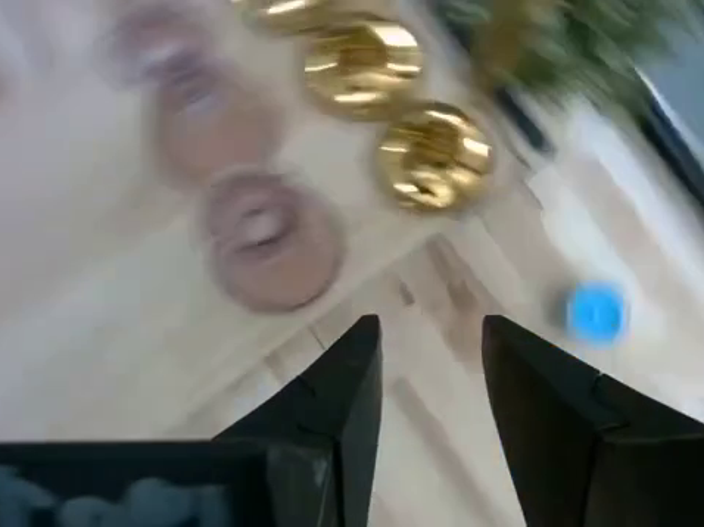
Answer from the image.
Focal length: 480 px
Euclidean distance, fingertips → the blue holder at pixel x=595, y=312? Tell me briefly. Measured at the fingertips, my distance to the blue holder at pixel x=595, y=312 is 32.3 centimeters.
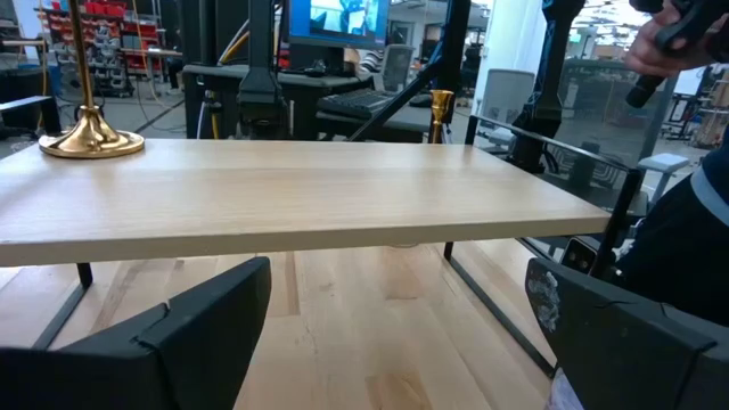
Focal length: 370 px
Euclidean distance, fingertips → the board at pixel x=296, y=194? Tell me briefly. Measured at the fingertips, my distance to the board at pixel x=296, y=194 is 14.3 centimeters.
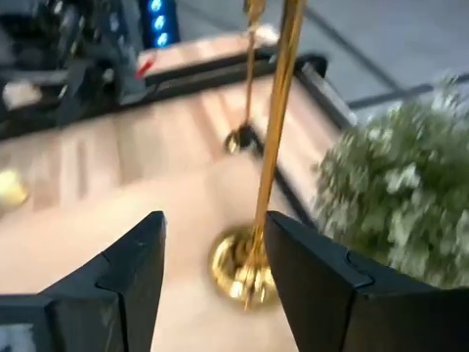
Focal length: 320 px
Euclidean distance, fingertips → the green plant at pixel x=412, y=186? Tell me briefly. Measured at the fingertips, my distance to the green plant at pixel x=412, y=186 is 18.0 centimeters.
